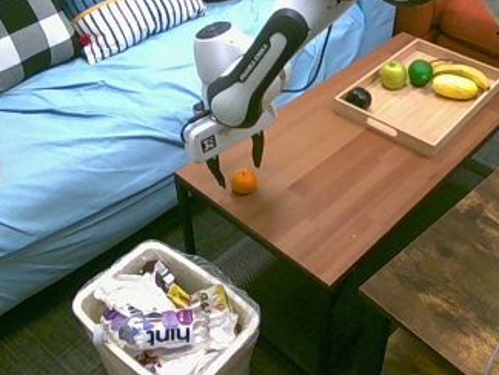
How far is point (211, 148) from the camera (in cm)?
117.9
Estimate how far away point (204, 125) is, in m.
1.15
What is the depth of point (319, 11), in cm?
91.1
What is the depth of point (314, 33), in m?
0.93
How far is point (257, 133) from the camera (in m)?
1.25
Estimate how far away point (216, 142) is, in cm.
118.1
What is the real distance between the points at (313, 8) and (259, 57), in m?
0.12
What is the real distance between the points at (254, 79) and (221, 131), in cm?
24.4
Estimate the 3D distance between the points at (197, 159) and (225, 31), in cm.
26.1
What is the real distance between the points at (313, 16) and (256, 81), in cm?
14.3
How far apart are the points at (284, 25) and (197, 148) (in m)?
0.36
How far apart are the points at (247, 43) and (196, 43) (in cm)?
9.1
